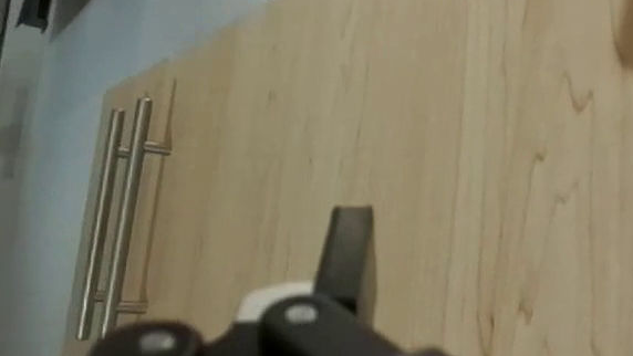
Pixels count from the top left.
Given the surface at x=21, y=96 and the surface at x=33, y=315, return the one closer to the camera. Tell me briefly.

Going with the surface at x=33, y=315.

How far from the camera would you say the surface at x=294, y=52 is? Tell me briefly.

0.49 metres or so.

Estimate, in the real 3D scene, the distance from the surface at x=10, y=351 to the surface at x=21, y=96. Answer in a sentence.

I get 1.21 metres.

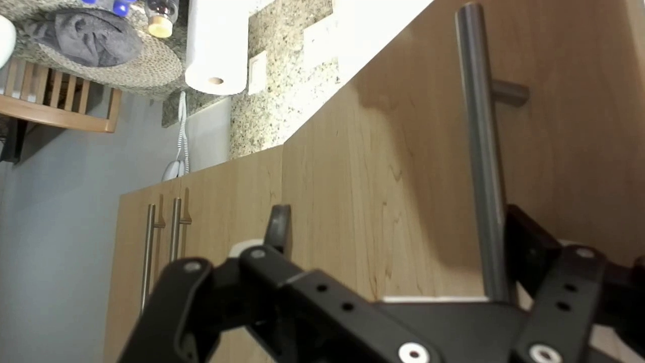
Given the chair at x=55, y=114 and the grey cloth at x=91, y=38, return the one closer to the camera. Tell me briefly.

Going with the grey cloth.

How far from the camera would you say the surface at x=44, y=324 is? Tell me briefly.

2.11 metres or so.

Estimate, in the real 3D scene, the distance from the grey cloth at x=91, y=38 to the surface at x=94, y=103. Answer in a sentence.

I get 0.83 metres.

